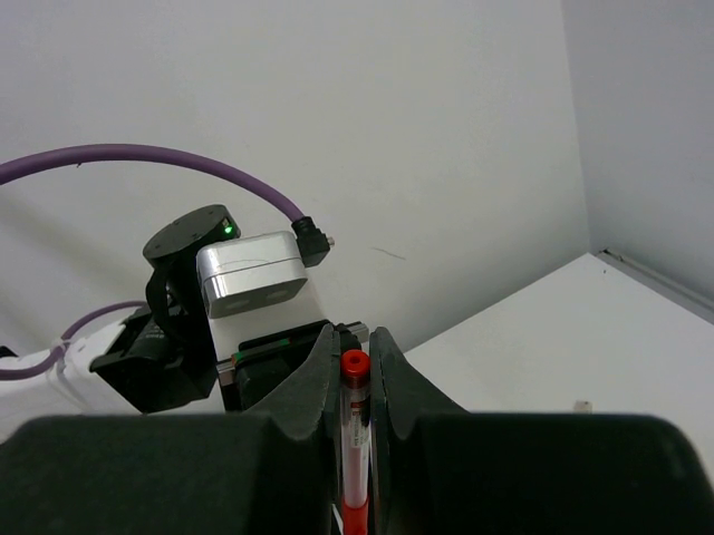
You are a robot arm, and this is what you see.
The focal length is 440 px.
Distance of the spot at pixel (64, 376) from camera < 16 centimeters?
no

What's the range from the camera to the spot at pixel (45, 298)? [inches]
That's 27.0 inches.

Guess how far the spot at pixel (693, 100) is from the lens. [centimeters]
The spot at pixel (693, 100) sits about 60.1 centimeters away.

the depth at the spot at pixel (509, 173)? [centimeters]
Close to 84.8 centimeters.

